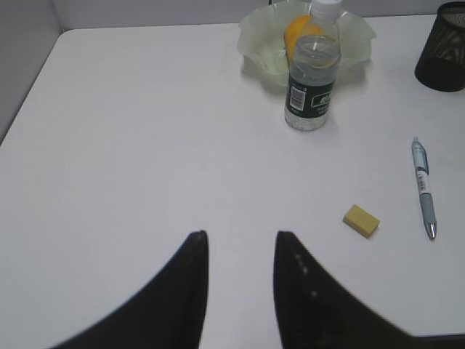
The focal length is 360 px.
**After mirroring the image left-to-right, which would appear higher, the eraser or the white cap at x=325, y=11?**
The white cap.

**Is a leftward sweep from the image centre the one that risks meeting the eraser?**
No.

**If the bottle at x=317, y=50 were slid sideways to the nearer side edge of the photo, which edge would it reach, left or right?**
Right.

